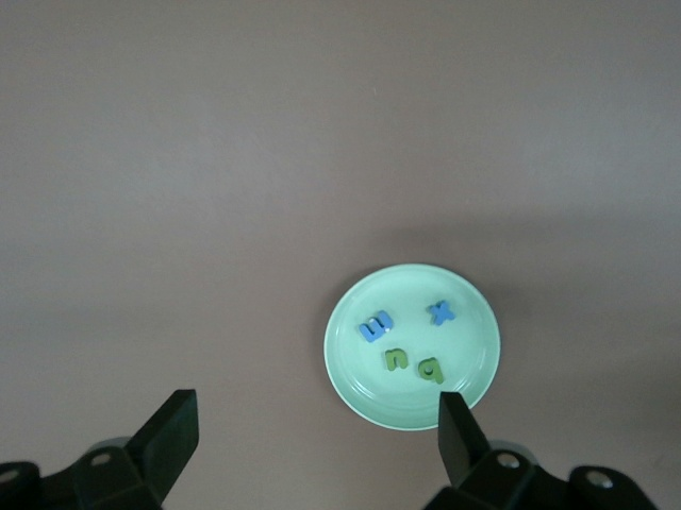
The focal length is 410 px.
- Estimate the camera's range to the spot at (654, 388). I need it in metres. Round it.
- about 0.50 m
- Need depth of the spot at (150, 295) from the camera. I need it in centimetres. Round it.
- about 50 cm
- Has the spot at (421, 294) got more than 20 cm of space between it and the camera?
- yes
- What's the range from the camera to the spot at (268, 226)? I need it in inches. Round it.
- about 19 in
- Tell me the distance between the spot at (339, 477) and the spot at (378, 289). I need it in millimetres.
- about 255 mm
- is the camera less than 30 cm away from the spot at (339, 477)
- no
